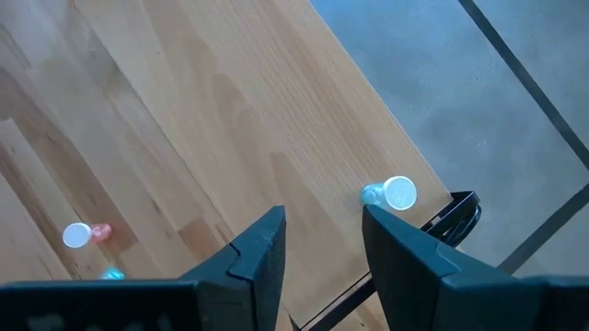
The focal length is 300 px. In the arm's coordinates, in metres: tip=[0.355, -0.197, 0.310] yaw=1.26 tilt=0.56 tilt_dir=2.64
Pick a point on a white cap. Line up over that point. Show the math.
White cap: pixel (76, 237)
Going straight down, the gripper lands at: (291, 221)
Error right in the picture ≈ -0.226 m
Error up in the picture ≈ -0.017 m
Picture right, in the arm's axes = (cos(yaw), sin(yaw)) = (cos(1.26), sin(1.26)) = (0.306, 0.952)
Picture up, in the arm's axes = (-sin(yaw), cos(yaw)) = (-0.952, 0.306)
Move = error right × picture right + error up × picture up = -0.226 × (0.306, 0.952) + (-0.017) × (-0.952, 0.306) = (-0.053, -0.220) m
Goal = tip + move = (0.355, -0.197) + (-0.053, -0.220) = (0.302, -0.417) m
Length of the move = √((-0.053)² + (-0.220)²) = 0.226 m
Lined up to begin with (within 0.02 m)? 0.226 ≥ 0.02, so no
